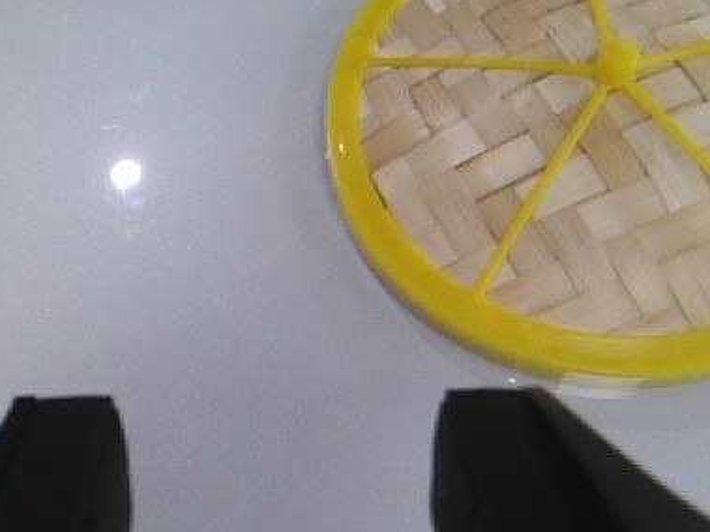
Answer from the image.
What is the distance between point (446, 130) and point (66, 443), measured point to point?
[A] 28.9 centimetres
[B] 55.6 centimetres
A
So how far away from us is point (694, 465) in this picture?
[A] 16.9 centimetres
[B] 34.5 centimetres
B
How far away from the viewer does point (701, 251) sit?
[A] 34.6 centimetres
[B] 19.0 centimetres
A
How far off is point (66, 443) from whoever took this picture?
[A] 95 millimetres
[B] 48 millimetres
A
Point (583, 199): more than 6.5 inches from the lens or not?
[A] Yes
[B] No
A
